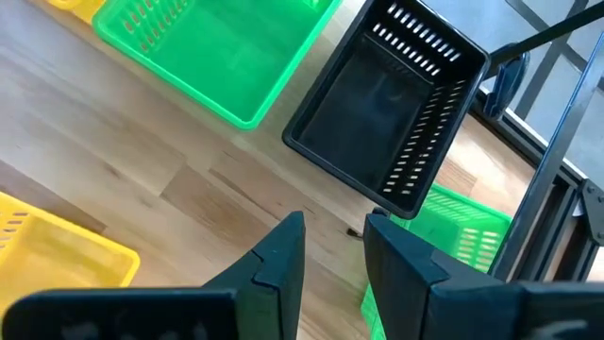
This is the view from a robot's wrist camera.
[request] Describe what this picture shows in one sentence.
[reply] Seen from above, a dark gripper points toward a black plastic basket, with green and yellow baskets around it on a wood-look floor and a dark metal frame at the right.
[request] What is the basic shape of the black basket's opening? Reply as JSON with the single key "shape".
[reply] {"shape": "rectangle"}
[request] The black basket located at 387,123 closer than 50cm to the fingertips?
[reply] yes
